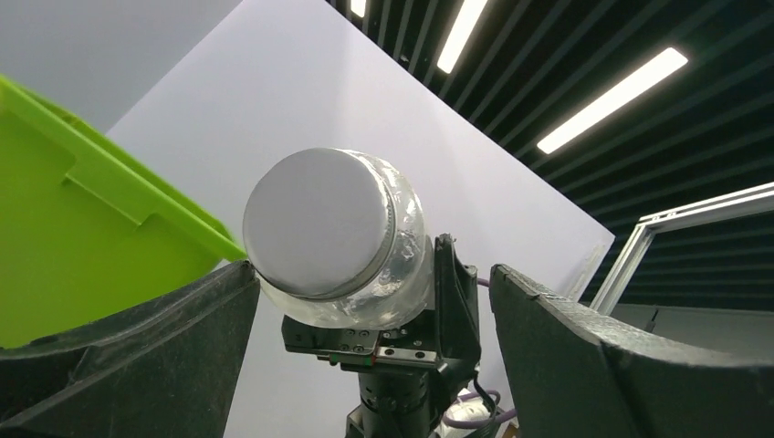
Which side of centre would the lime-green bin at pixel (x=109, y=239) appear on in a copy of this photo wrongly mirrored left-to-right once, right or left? right
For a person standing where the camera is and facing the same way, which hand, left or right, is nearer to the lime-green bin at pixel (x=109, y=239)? left
